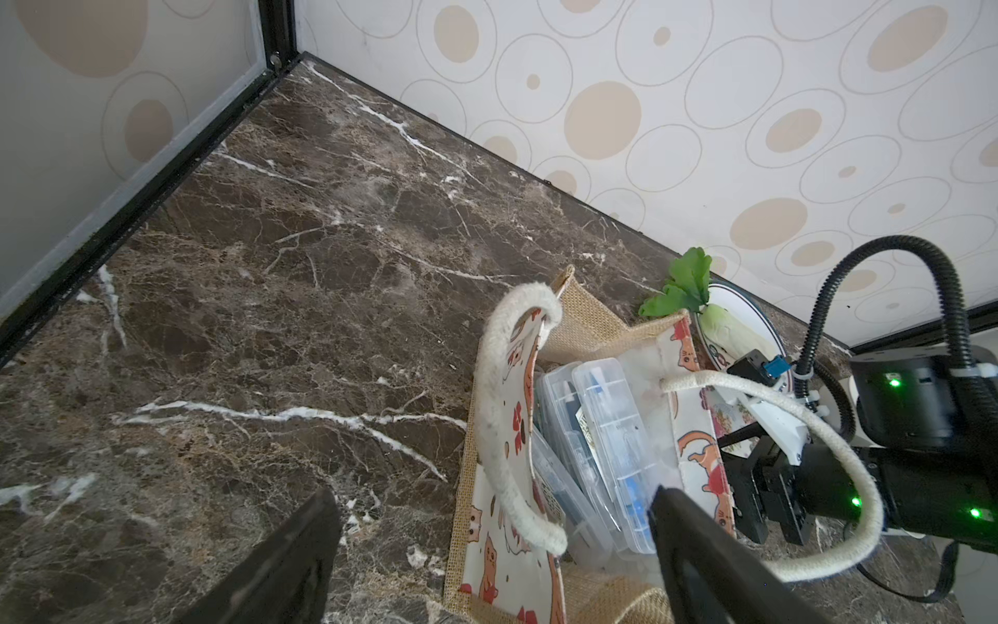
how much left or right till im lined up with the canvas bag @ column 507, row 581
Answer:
Maybe 0.8 centimetres to the right.
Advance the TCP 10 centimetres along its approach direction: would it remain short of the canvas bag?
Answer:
no
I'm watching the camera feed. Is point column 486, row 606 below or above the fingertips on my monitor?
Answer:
In the 2D image, point column 486, row 606 is below the fingertips.
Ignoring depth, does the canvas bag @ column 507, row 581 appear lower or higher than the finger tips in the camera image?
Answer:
In the camera image, the canvas bag @ column 507, row 581 appears lower than the finger tips.
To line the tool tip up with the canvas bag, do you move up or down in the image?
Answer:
Should be down.
